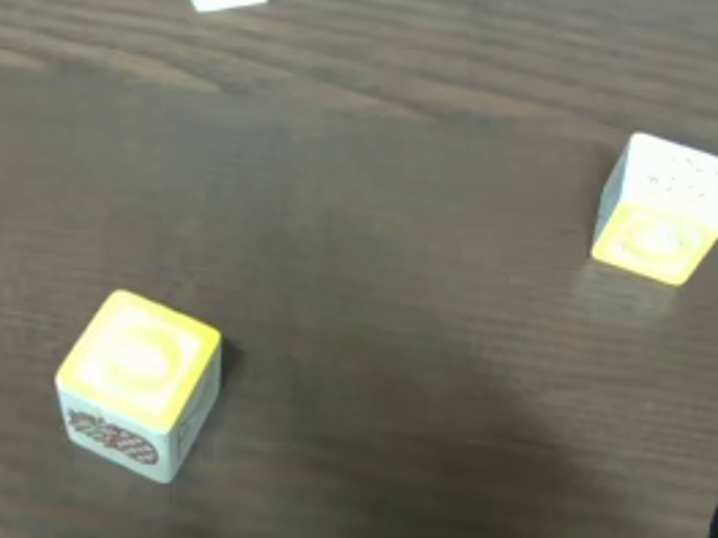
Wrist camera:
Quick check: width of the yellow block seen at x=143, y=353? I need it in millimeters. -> About 30 millimetres
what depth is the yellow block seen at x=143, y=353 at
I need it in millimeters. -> About 209 millimetres
